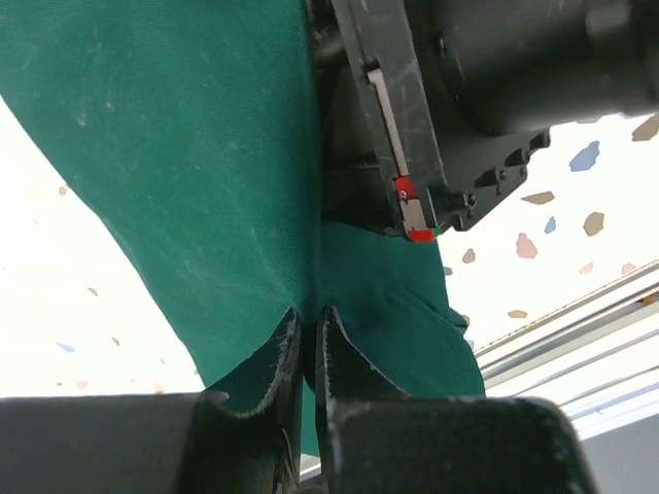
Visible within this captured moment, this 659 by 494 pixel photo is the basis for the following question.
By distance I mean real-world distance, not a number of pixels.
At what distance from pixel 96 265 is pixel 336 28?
253 mm

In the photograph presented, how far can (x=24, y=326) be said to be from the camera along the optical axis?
1.061 feet

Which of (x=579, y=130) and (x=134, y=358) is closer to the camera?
(x=579, y=130)

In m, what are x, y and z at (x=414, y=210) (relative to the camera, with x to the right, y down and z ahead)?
(0.021, -0.011, 0.110)

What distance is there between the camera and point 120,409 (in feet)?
0.108

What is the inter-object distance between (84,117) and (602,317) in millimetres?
323

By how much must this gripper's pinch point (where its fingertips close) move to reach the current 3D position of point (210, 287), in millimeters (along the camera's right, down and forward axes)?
(-53, -6, 46)

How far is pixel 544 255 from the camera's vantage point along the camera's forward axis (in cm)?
24.9

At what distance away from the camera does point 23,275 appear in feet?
0.974

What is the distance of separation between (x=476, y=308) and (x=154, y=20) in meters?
0.240

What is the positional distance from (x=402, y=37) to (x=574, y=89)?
0.125ft

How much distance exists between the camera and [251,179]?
12.9 cm

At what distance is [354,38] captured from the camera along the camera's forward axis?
9.8 cm

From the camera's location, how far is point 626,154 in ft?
0.707

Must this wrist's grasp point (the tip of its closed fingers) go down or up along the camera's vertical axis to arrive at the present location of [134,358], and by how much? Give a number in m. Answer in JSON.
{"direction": "down", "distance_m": 0.065}

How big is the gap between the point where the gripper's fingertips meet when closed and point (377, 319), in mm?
41

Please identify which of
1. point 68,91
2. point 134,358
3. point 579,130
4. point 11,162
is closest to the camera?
point 68,91

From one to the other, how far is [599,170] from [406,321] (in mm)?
142

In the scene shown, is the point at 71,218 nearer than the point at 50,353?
Yes

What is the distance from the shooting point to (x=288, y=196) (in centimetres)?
12.8

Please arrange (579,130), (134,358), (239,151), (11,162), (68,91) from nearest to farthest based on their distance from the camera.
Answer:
(239,151) < (68,91) < (579,130) < (11,162) < (134,358)

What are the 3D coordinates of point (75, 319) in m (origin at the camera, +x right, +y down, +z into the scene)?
(-0.206, 0.055, 0.314)

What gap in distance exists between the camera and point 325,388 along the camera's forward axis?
80 millimetres

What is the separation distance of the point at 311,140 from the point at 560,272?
0.652ft

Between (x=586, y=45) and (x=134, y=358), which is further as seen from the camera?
(x=134, y=358)

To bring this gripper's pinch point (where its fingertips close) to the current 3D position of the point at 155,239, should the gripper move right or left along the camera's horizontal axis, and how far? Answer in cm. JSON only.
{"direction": "left", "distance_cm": 8.0}

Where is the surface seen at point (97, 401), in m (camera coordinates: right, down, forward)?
(-0.020, 0.013, 0.033)
